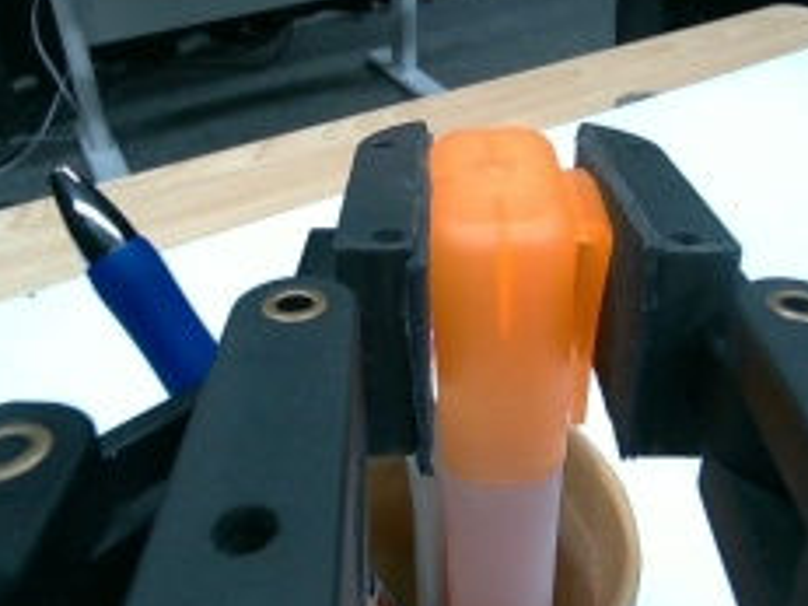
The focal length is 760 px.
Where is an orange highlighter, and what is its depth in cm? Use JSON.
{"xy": [522, 232], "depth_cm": 8.8}
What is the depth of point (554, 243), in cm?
8.8
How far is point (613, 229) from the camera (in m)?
0.093
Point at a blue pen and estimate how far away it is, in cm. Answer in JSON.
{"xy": [131, 274], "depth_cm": 11.5}
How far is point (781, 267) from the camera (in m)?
0.313
